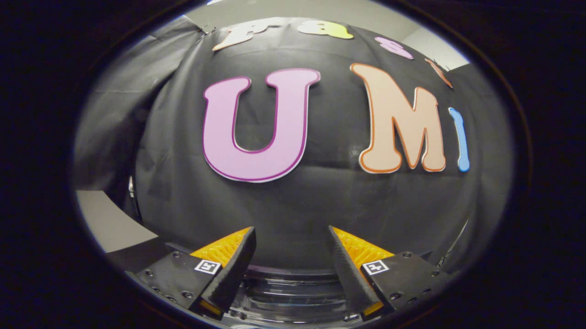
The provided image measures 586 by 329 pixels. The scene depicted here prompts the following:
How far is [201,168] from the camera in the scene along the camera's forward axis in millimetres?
320

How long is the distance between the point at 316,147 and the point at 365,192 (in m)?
0.14

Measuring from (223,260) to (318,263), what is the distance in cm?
30.2

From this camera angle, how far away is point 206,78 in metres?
0.31

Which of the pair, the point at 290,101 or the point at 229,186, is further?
the point at 229,186

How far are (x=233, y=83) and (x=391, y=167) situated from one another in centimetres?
43.5

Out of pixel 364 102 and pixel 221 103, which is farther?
pixel 221 103

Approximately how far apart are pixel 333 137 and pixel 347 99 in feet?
0.35

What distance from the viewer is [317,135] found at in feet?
0.92

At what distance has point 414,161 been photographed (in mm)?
259

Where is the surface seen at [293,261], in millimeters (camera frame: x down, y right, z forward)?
(251, -8, 297)

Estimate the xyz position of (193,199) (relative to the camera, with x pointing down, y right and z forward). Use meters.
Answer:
(0.091, -0.275, 0.328)

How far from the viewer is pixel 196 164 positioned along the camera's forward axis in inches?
12.67

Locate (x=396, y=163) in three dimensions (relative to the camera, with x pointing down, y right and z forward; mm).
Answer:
(-17, 206, 259)

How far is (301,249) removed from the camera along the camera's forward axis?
0.29 meters

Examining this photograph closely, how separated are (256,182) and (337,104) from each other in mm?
249

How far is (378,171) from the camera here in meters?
0.26

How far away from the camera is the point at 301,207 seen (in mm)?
293

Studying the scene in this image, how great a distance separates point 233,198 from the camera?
31.1 cm

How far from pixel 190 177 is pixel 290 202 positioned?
275mm
